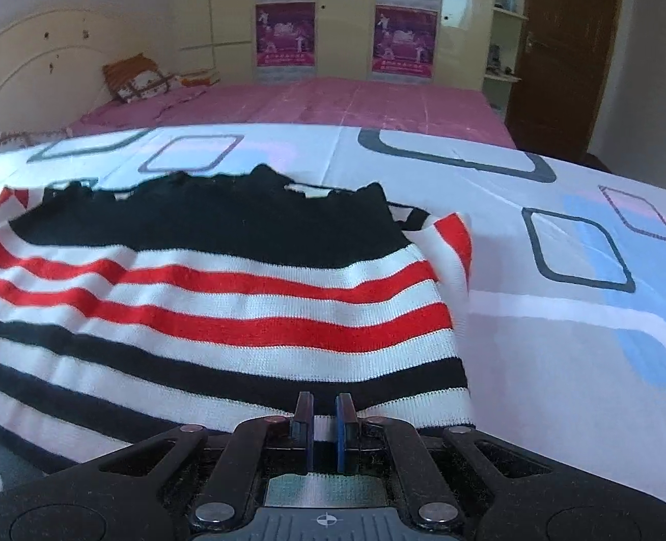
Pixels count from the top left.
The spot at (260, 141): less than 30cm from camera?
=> no
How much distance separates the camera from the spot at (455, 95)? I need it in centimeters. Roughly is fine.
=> approximately 165cm
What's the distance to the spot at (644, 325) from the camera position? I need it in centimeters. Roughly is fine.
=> approximately 22cm
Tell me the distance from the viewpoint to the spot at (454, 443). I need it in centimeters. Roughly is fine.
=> approximately 8cm
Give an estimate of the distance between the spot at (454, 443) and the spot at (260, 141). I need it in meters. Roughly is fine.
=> approximately 0.43m
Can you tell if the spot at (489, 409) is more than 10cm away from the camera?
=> yes
